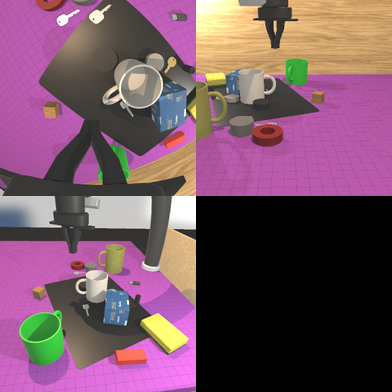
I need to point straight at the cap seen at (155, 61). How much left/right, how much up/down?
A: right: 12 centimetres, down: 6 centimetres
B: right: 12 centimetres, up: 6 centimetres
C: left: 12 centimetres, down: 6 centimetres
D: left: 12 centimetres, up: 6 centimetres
B
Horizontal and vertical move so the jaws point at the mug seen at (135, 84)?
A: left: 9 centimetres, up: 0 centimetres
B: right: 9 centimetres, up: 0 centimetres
B
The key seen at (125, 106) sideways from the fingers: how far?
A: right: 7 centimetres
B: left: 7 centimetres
A
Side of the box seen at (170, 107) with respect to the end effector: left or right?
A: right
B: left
A
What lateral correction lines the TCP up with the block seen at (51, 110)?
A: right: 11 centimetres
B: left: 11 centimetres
B
